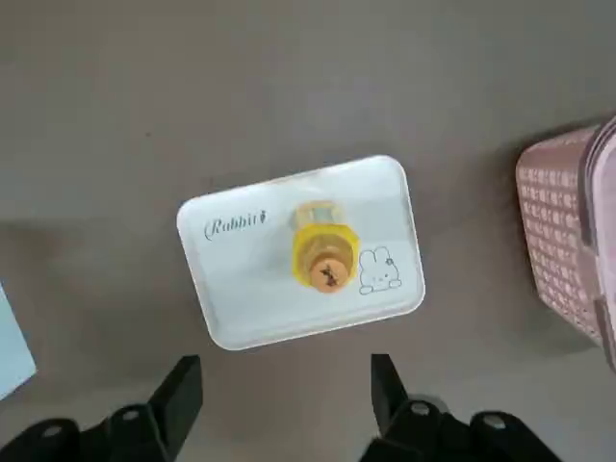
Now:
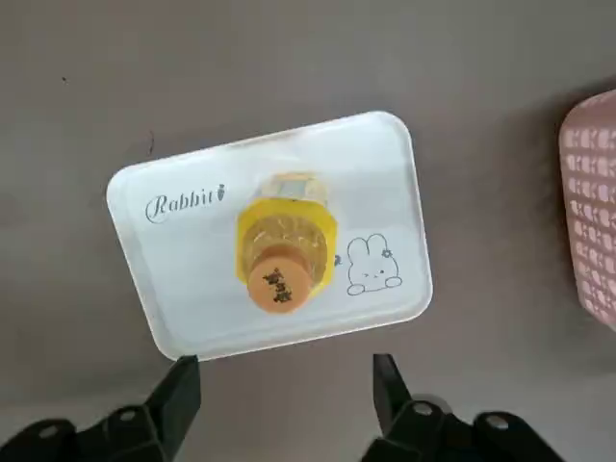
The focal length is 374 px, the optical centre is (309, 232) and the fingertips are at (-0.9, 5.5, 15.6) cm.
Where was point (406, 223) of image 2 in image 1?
[403, 238]
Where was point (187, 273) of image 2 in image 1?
[235, 279]
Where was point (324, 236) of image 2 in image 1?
[352, 247]
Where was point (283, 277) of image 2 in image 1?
[332, 271]
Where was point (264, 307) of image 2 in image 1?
[320, 289]
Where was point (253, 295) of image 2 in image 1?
[314, 283]
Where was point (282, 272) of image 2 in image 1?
[331, 268]
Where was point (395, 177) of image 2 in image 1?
[394, 204]
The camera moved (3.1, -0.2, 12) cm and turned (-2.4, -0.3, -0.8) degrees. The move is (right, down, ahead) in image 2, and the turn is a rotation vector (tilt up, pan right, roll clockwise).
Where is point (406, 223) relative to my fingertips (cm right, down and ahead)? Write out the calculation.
Same point in image 1: (403, 238)
Lens distortion: small
With the camera's turn undone = (403, 238) rotated by (2.4, 0.3, 0.8) degrees = (405, 224)
Shift in x = 405 - 406 = -1 px, too small to triangulate
Depth ≈ 38.4 cm
Right of the camera = (x - centre x) · depth / focal length = (406 - 309) · 38.4 / 374 = 10.0 cm
Down from the camera = (y - centre y) · depth / focal length = (223 - 232) · 38.4 / 374 = -0.9 cm
From the fingertips = (right, down, depth) - fingertips = (10.0, -0.9, 38.4) - (-0.9, 5.5, 15.6) = (10.9, -6.4, 22.8) cm
Would the fingertips close on that exact spot? no
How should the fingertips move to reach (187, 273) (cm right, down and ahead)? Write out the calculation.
Same point in image 1: (235, 279)
Lens distortion: small
With the camera's turn undone = (235, 279) rotated by (2.4, 0.3, 0.8) degrees = (237, 262)
Shift in x = 237 - 187 = 50 px
Pixels from centre = 237 - 309 = -72 px
Depth = (focal length · move right - pixels from centre · move ahead) / shift = (374 · 3.1 - (-72) · 12) / 50 = (1159.4 - (-864)) / 50 = 2023.4 / 50 = 40.5 cm
Right of the camera = (x - centre x) · depth / focal length = (187 - 309) · 40.5 / 374 = -13.2 cm
Down from the camera = (y - centre y) · depth / focal length = (273 - 232) · 40.5 / 374 = 4.4 cm
From the fingertips = (right, down, depth) - fingertips = (-13.2, 4.4, 40.5) - (-0.9, 5.5, 15.6) = (-12.3, -1.1, 24.9) cm
Would the fingertips close on that exact spot? no
